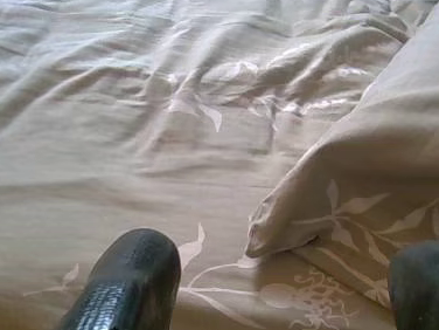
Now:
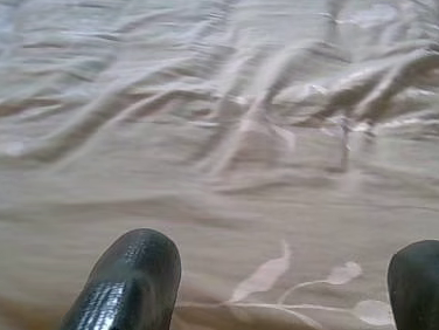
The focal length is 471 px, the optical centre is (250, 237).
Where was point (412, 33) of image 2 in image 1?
[353, 6]
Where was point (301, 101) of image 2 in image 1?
[231, 79]
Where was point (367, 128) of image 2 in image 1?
[295, 108]
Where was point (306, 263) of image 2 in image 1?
[219, 247]
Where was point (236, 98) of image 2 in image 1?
[167, 76]
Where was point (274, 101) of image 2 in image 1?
[204, 79]
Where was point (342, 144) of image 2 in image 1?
[269, 125]
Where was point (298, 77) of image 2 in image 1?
[231, 54]
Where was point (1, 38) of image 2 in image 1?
out of view
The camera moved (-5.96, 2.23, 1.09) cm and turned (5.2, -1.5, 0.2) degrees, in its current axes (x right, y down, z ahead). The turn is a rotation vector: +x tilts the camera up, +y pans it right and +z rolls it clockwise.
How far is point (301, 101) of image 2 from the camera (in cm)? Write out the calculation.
Same point in image 1: (231, 79)
Lens distortion: small
With the camera's turn undone = (231, 79) rotated by (-5.2, 1.5, -0.2) degrees = (243, 125)
Disparity in x = 243 − 301 = -58 px
Pixels from centre = 243 − 250 = -7 px
Depth = (focal length × move right − pixels from centre × move ahead) ÷ disparity = (471 × (-5.96) − (-7) × 1.09) ÷ (-58) = (-2807.16 − (-7.63)) ÷ (-58) = -2799.53 ÷ (-58) = 48.3 cm
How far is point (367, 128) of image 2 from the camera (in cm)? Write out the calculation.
Same point in image 1: (295, 108)
Lens distortion: small
With the camera's turn undone = (295, 108) rotated by (-5.2, 1.5, -0.2) degrees = (306, 152)
Disparity in x = 306 − 367 = -61 px
Pixels from centre = 306 − 250 = 56 px
Depth = (focal length × move right − pixels from centre × move ahead) ÷ disparity = (471 × (-5.96) − 56 × 1.09) ÷ (-61) = (-2807.16 − 61.04) ÷ (-61) = -2868.2 ÷ (-61) = 47.0 cm
